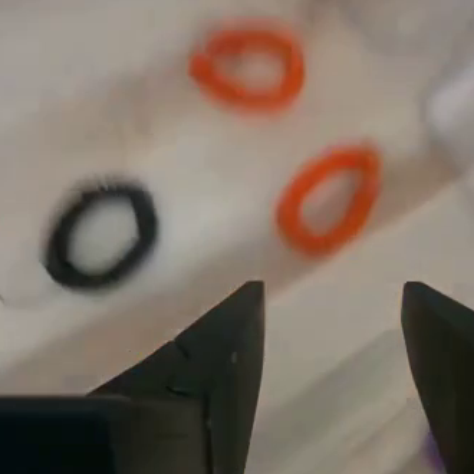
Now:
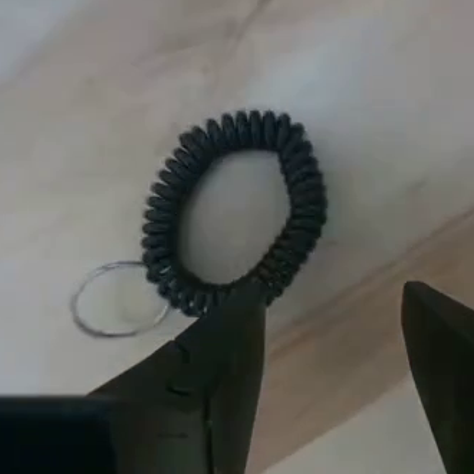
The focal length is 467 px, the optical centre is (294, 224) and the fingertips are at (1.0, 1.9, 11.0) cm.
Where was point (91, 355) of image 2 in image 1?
[0, 319]
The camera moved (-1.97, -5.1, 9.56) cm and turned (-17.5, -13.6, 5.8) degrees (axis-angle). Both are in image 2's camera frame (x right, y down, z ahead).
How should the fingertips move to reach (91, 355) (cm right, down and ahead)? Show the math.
Match in image 1: (0, 319)
Lens distortion: small
Corrected for the turn = (0, 319) rotated by (17.5, 13.6, -5.8) degrees = (144, 193)
Parallax in y = 193 - 355 = -162 px
Pixels from centre = 193 - 224 = -31 px
Depth = (focal length * move down - pixels from centre * move ahead) / parallax = (467 * (-5.1) - (-31) * 9.56) / (-162) = (-2381.7 - (-296.36)) / (-162) = -2085.34 / (-162) = 12.9 cm
Right of the camera = (x - centre x) * depth / focal length = (91 - 294) * 12.9 / 467 = -5.6 cm
Down from the camera = (y - centre y) * depth / focal length = (355 - 224) * 12.9 / 467 = 3.6 cm
From the fingertips = (right, down, depth) - fingertips = (-5.6, 3.6, 12.9) - (1.0, 1.9, 11.0) = (-6.6, 1.7, 1.9) cm
Between the fingers? no
